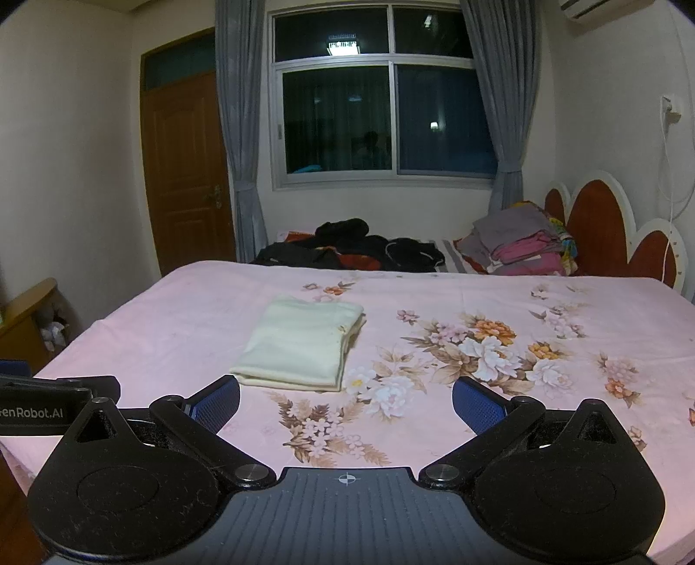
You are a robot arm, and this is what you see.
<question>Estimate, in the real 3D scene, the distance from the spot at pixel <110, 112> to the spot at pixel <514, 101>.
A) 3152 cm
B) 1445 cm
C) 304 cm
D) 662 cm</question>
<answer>C) 304 cm</answer>
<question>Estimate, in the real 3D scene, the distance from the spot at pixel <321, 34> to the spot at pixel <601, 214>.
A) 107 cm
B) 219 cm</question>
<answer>B) 219 cm</answer>
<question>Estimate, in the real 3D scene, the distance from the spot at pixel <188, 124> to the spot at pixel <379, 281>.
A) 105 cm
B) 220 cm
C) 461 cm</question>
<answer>B) 220 cm</answer>
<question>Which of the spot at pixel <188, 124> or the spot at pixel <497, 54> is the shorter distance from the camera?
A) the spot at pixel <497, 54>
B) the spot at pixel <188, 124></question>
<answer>A) the spot at pixel <497, 54></answer>
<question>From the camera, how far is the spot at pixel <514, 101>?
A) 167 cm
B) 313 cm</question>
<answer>A) 167 cm</answer>
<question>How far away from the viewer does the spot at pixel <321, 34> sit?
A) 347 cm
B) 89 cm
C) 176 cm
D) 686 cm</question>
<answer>C) 176 cm</answer>
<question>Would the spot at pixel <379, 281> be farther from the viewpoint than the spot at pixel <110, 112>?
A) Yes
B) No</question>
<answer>B) No</answer>
